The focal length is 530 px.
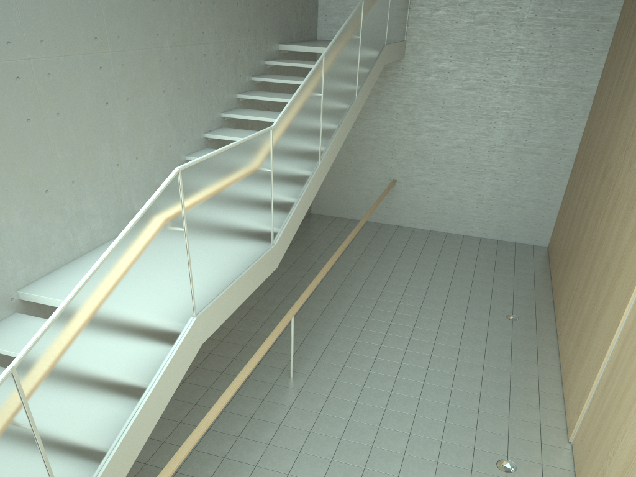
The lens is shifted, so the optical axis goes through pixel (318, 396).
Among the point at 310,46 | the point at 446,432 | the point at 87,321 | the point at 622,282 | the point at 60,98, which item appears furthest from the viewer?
the point at 310,46

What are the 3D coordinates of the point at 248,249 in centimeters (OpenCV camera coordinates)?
(-59, -124, 445)

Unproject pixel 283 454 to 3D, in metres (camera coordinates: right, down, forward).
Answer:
(-0.33, 0.56, 5.08)

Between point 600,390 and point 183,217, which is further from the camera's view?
point 600,390

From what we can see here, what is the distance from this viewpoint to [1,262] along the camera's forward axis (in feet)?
13.0

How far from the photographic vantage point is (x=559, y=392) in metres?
6.11

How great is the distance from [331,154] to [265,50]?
8.40 ft

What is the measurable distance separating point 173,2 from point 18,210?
9.54ft

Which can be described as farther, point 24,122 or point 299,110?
point 299,110

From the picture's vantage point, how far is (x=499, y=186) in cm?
962

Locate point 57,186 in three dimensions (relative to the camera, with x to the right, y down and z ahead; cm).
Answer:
(-213, -172, 432)

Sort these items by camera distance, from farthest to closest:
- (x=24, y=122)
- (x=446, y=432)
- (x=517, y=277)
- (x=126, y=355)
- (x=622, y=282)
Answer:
(x=517, y=277), (x=446, y=432), (x=622, y=282), (x=24, y=122), (x=126, y=355)

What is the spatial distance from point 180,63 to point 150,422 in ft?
13.9

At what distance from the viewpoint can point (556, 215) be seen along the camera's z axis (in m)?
9.60

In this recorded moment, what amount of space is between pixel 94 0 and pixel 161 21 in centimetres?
99

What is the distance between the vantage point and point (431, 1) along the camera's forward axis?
8.41 metres

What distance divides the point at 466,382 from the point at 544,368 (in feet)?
3.62

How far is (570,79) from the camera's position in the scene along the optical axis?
8.44 m

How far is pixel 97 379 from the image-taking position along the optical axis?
2.88 m

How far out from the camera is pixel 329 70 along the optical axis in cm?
546

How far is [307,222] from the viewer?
10.5 metres

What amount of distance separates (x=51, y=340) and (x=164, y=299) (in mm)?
977
